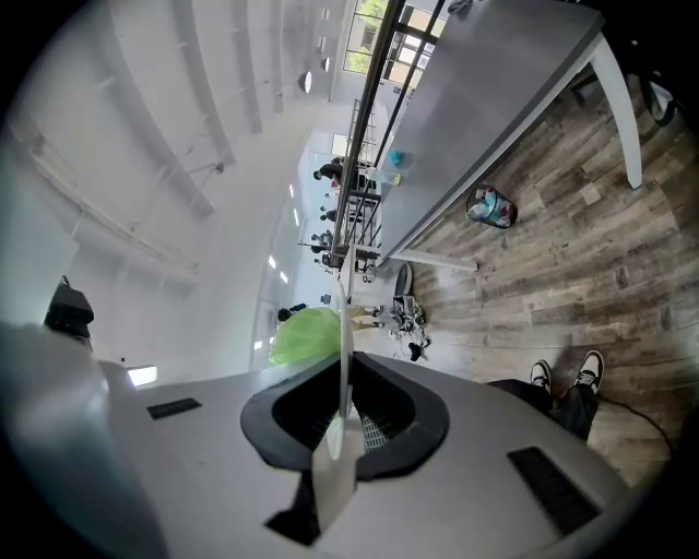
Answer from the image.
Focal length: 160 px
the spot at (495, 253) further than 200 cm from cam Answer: no
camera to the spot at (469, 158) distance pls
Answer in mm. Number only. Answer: 293
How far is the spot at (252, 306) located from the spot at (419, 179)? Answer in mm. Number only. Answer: 2984
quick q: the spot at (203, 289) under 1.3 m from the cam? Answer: no
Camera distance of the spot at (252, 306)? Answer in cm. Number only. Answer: 261.4
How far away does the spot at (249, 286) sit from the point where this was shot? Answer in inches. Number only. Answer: 104.2
